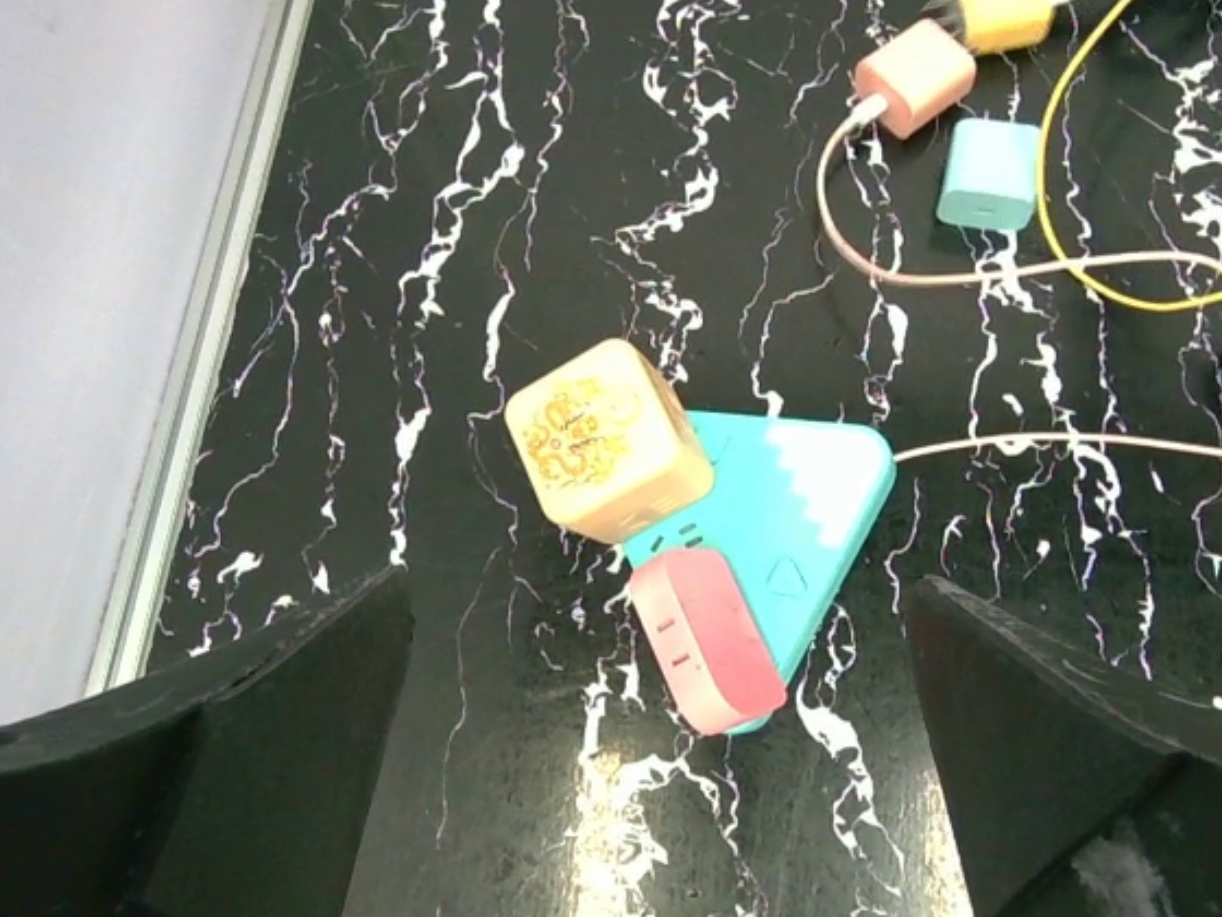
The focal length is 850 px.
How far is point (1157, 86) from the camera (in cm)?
43.1
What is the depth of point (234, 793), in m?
0.087
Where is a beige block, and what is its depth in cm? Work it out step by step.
Pixel: (612, 453)
Opposite edges: (562, 366), (649, 525)
Size in pixels = √((649 − 562)² + (525 − 366)²) = 181 px
Real size ≈ 7.1 cm
Depth = focal length × real size / size in pixels = 850 × 7.1 / 181 = 33.3 cm
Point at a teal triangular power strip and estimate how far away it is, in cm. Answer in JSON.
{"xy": [791, 507], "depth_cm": 34.2}
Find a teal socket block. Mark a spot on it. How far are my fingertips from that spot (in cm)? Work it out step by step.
Where the fingertips would meet: at (660, 592), depth ≈ 14.9 cm
Teal socket block: at (989, 173), depth ≈ 39.6 cm
Forward = object depth − fingertip depth = 39.6 − 14.9 = 24.7 cm
Right of the fingertips ≈ 15.1 cm
Down from the fingertips ≈ -16.3 cm
Straight-line distance = √(forward² + right² + down²) = √(24.7² + 15.1² + (-16.3)²) = 33.2 cm
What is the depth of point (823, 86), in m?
0.453
